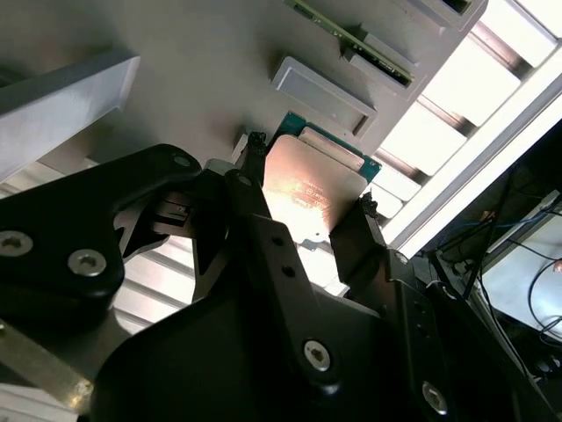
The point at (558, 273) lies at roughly 1.201 m from the camera.
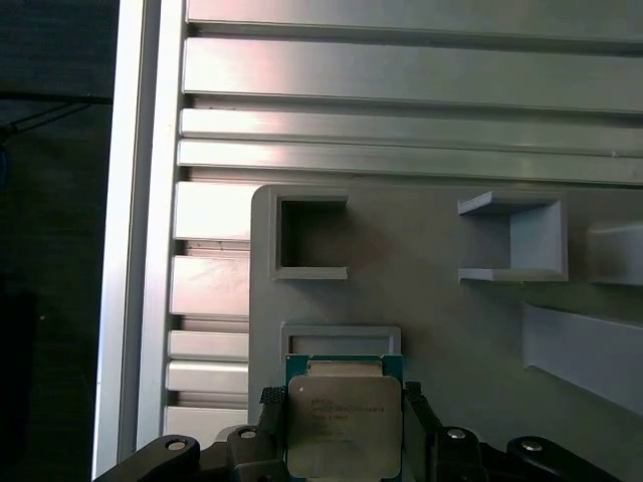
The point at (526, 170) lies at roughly 0.215 m from the camera.
